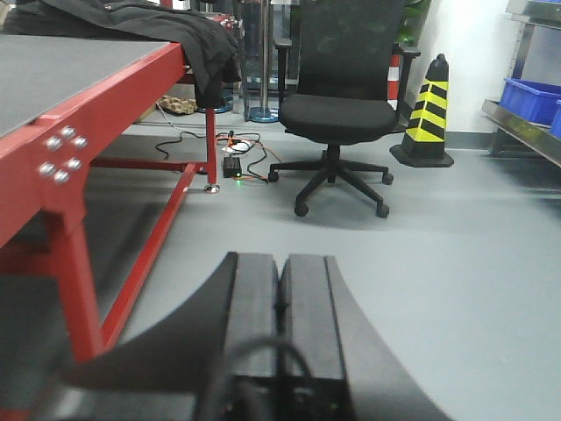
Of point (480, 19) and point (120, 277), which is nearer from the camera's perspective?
point (120, 277)

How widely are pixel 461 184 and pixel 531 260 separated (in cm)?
68.2

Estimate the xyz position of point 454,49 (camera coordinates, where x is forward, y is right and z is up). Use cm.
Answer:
(250.2, 105.5, 80.7)

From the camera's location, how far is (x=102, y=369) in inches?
2.71

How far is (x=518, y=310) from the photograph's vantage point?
1413 millimetres

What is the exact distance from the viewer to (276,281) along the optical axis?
10.7 cm

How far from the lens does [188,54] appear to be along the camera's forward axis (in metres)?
1.34

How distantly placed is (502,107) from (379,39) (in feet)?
2.81

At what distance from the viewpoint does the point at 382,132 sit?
174.9 cm

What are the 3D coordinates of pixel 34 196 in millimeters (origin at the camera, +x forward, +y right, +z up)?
(551, -298, -9)

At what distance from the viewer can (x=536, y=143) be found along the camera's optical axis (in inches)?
80.48

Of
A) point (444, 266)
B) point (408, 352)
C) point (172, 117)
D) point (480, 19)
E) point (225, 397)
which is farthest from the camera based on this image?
point (172, 117)

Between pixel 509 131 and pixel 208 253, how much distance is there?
5.494 ft

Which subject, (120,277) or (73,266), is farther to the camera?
(120,277)

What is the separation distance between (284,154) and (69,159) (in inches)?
77.19

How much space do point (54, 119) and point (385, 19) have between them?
1.73 metres

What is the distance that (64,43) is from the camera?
1.17m

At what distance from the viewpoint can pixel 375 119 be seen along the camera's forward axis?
5.721 feet

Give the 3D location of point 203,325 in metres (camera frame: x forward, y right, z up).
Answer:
(0.086, -0.013, -0.027)

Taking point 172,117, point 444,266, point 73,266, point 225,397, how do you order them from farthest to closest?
1. point 172,117
2. point 444,266
3. point 73,266
4. point 225,397

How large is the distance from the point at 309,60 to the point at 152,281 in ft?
4.06

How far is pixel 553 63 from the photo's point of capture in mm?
2433

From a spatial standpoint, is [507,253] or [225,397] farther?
[507,253]
